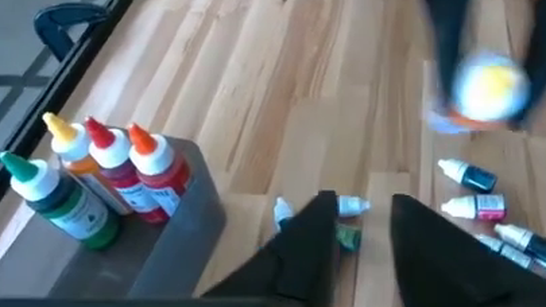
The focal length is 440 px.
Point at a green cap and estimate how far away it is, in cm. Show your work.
Position in the image: (22, 168)
Edges: (4, 151), (31, 178)
Span in pixels = √((31 − 4)² + (178 − 151)²) = 38 px
Physical span ≈ 2.5 cm
Depth = focal length × physical span / span in pixels = 440 × 2.5 / 38 = 28.9 cm
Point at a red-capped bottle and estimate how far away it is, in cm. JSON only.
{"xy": [108, 148], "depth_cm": 31.6}
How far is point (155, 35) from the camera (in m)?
0.562
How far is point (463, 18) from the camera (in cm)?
18.6
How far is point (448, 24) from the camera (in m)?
0.188
